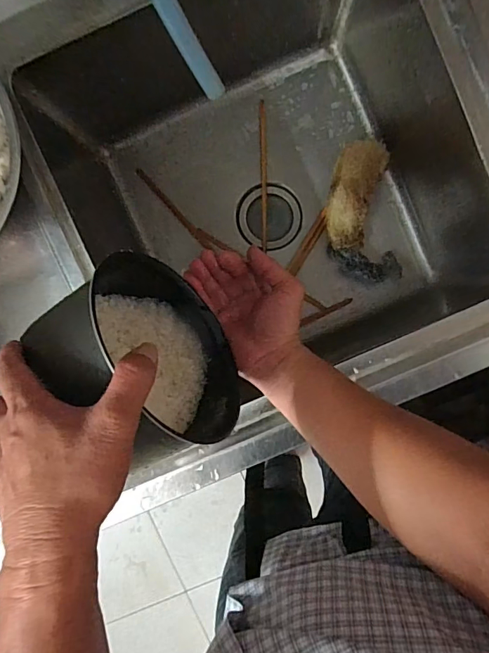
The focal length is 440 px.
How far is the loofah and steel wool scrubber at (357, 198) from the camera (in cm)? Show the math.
Endpoints: (356, 140), (371, 284)
Physical span ≈ 24.5 cm
Span in pixels = √((371 - 356)² + (284 - 140)²) = 145 px
Distance = focal length · physical span / span in pixels = 440 · 24.5 / 145 = 74.3 cm
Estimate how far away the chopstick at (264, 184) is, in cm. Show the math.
Endpoints: (262, 99), (266, 251)
Physical span ≈ 26.5 cm
Span in pixels = √((266 - 262)² + (251 - 99)²) = 152 px
Distance = focal length · physical span / span in pixels = 440 · 26.5 / 152 = 76.7 cm
